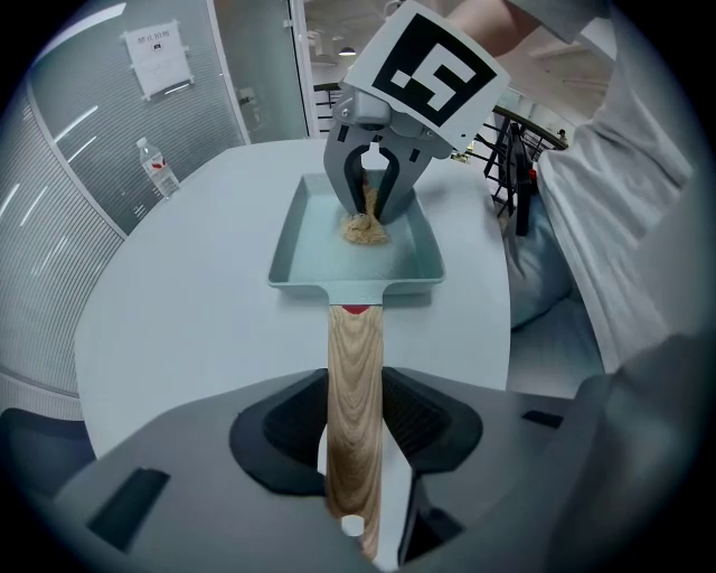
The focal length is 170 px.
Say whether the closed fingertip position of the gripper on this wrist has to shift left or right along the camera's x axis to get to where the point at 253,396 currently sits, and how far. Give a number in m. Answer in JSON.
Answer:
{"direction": "left", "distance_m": 0.103}

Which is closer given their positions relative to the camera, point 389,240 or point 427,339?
point 427,339

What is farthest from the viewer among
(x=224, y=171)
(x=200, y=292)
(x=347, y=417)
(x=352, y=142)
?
(x=224, y=171)

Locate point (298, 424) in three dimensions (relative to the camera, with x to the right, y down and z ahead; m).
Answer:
(-0.026, 0.064, 0.063)

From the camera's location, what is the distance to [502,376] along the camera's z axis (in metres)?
0.13

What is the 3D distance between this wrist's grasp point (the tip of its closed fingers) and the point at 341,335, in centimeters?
2.8

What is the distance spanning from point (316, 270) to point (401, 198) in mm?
125

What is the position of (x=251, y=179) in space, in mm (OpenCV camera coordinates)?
(-229, -235, 301)

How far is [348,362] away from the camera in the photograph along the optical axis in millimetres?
104

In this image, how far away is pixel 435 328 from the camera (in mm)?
157

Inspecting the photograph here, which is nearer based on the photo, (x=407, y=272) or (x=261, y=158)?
(x=407, y=272)

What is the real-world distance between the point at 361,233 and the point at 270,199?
19.1 cm

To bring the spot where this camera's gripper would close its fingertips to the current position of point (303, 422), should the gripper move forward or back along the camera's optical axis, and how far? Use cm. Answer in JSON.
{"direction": "back", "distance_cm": 4.2}

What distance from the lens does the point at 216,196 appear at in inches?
11.15

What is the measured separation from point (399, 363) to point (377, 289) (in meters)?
0.07

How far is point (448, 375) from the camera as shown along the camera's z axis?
133 mm

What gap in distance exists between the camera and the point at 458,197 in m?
0.26

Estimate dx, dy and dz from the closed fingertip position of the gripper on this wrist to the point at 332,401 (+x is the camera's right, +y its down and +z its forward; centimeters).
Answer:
(-2.2, 2.1, -1.4)

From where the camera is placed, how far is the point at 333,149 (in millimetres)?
130

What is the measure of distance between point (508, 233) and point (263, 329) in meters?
0.40

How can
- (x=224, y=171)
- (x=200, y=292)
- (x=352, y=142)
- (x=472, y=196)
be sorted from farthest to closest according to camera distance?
(x=224, y=171), (x=472, y=196), (x=200, y=292), (x=352, y=142)

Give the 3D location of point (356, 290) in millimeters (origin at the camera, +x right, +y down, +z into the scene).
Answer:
(1, 3, 133)

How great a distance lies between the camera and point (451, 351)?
0.473 ft

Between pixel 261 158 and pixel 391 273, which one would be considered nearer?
pixel 391 273

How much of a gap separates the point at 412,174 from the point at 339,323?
156 mm

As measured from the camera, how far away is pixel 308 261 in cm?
19.3

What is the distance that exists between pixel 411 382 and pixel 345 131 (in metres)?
0.19
